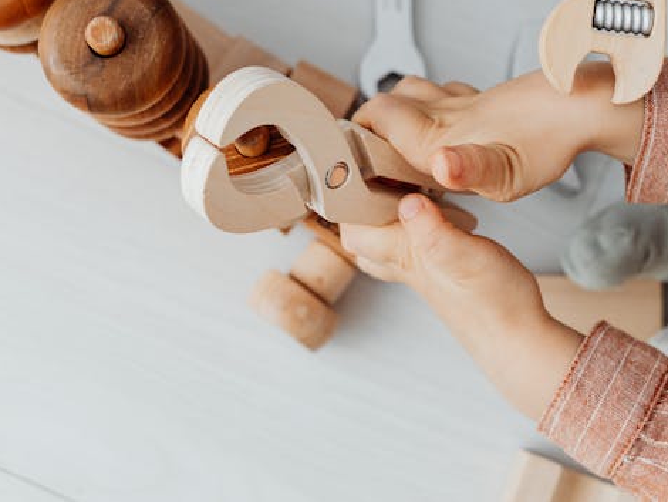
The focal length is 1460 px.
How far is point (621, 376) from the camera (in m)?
0.596
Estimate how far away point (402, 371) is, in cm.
77.1
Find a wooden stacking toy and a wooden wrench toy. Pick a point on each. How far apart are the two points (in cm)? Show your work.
Wooden stacking toy: at (122, 57), depth ≈ 61.5 cm
Wooden wrench toy: at (296, 178), depth ≈ 54.6 cm
Gap across the image ≈ 9.3 cm
Depth gap = 61.5 - 54.6 = 6.9 cm
Distance = sqrt(gap across the image^2 + depth gap^2) = sqrt(9.3^2 + 6.9^2) = 11.6 cm
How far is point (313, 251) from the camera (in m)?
0.751
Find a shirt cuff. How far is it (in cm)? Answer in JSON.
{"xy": [606, 398], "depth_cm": 59.4}
